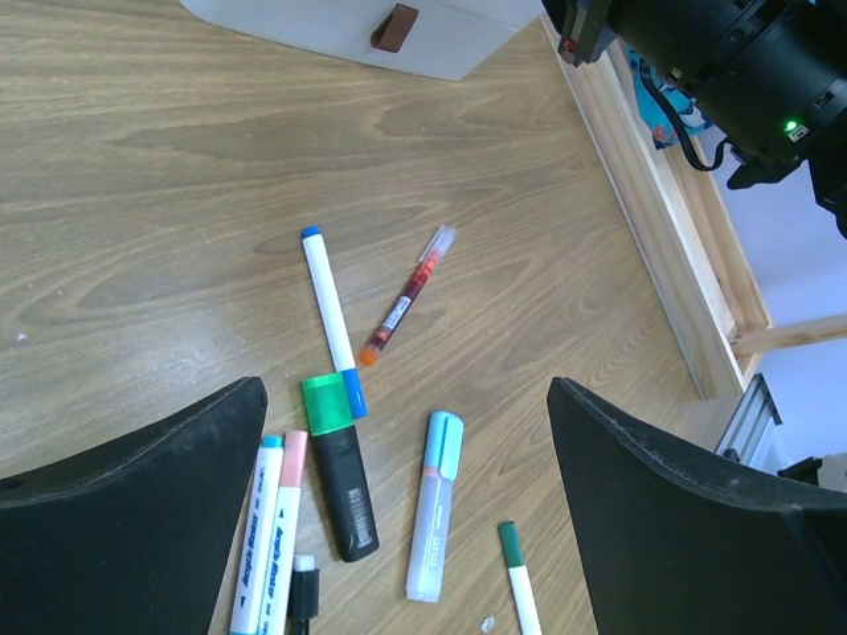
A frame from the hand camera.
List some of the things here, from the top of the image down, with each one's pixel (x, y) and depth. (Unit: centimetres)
1. wooden frame: [676, 214], 77.2 cm
2. orange red pen: [438, 248], 40.3 cm
3. black marker green cap: [327, 402], 29.6 cm
4. black marker: [335, 441], 29.3 cm
5. white marker pink cap: [295, 441], 28.3 cm
6. white marker green cap: [524, 610], 36.8 cm

